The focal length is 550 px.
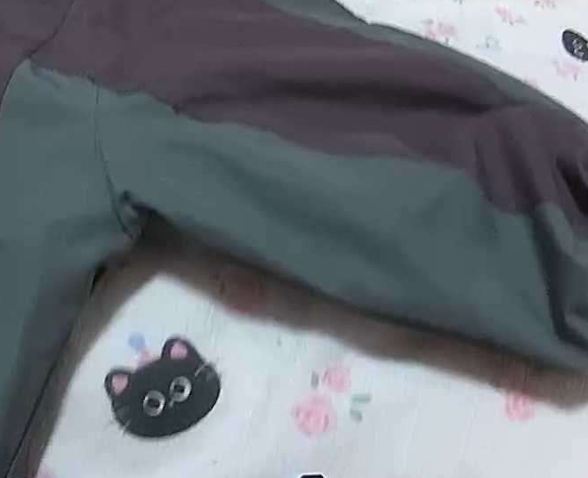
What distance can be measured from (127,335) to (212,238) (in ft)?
0.125

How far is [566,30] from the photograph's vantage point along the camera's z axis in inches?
11.39

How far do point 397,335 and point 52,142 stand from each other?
12.8 centimetres

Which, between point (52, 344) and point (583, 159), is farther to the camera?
point (583, 159)

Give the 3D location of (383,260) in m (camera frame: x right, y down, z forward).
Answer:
(0.026, 0.006, 0.157)

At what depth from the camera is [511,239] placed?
168 mm

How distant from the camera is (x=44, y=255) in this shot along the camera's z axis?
0.144m

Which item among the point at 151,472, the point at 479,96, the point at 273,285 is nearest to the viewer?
the point at 151,472

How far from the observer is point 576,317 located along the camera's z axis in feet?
0.498

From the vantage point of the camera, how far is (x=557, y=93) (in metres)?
0.245

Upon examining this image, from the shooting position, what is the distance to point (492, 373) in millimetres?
154

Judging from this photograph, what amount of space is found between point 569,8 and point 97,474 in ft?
1.231

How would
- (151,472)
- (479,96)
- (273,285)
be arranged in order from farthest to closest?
1. (479,96)
2. (273,285)
3. (151,472)

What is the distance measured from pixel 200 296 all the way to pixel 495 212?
9.9 cm

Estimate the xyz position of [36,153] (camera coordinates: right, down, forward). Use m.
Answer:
(-0.085, -0.032, 0.169)

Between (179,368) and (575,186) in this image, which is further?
(575,186)

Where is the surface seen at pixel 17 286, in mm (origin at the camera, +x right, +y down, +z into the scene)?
(-77, 12, 138)

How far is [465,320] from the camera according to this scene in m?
0.152

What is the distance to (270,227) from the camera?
157 millimetres

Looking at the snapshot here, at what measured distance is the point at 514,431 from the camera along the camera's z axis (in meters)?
0.145

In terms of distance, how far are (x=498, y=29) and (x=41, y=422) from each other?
0.952 ft

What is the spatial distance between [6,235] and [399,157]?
0.411ft

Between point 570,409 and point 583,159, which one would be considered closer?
point 570,409
